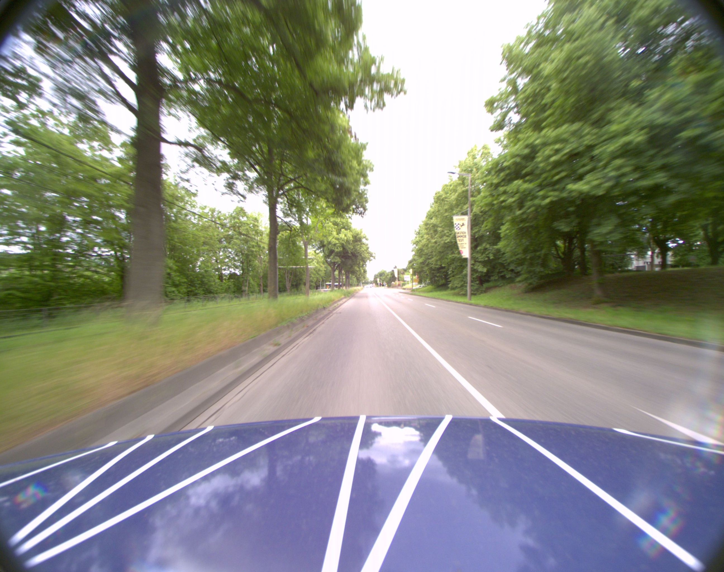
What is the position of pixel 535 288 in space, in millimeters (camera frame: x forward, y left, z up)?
(21081, -14294, 73)

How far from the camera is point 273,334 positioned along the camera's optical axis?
7.14 m

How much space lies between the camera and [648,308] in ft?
35.0

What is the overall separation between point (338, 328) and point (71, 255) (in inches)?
702

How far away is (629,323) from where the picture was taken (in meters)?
8.89

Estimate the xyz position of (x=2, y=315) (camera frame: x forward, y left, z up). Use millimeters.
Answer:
(12956, 18364, -1371)

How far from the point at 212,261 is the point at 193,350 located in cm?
2938

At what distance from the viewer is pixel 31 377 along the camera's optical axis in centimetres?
273

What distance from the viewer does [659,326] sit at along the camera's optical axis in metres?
8.20

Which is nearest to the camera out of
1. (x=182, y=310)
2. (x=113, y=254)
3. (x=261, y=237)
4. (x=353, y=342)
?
(x=182, y=310)

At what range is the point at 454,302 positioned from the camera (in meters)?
23.8

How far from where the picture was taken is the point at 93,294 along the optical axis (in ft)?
61.8

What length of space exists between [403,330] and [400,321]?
269cm

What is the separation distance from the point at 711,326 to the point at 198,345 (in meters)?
13.9

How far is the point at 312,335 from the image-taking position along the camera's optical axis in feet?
29.5

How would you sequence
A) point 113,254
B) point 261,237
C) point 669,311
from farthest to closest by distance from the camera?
point 261,237 > point 113,254 > point 669,311

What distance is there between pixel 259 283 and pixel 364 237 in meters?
24.0

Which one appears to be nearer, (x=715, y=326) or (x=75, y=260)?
(x=715, y=326)

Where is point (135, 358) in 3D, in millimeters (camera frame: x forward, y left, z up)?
(3342, 2994, -909)

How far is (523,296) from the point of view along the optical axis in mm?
20278

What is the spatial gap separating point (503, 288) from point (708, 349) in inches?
791

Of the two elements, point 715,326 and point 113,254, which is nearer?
point 715,326

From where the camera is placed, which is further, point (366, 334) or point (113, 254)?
point (113, 254)
